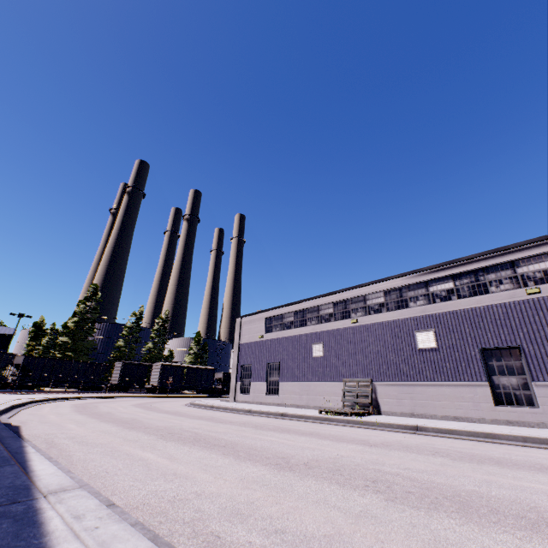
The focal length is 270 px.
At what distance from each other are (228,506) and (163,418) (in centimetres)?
1126

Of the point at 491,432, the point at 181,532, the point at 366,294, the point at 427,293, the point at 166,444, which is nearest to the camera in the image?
the point at 181,532

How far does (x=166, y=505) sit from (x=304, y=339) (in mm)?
18201

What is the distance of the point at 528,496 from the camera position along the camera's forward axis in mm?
4023

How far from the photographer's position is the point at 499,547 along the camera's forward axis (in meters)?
2.60

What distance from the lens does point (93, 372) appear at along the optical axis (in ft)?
138

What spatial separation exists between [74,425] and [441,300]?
17523mm

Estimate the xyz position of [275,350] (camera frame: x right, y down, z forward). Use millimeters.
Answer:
(107, 6402, 22891)

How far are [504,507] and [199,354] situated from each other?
2702 inches

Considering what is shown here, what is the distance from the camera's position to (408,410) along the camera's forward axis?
14.5m

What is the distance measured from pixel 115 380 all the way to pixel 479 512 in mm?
53439

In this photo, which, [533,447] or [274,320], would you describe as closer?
[533,447]

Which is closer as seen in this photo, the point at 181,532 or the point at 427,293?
the point at 181,532

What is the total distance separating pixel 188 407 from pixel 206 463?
58.3 ft

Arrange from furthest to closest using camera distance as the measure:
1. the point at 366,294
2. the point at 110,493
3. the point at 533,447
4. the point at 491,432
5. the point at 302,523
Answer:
the point at 366,294, the point at 491,432, the point at 533,447, the point at 110,493, the point at 302,523

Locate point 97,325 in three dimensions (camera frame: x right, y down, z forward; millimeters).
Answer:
(-36884, 10806, 57156)

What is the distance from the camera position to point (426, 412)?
45.5ft

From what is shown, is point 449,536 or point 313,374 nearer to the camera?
point 449,536

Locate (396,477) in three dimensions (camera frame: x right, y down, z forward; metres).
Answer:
(2.12, 3.52, 4.74)

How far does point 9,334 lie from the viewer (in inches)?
1587

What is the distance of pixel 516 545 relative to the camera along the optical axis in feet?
8.72

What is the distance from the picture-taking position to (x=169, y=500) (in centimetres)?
344

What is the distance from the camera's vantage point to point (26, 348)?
52.8m
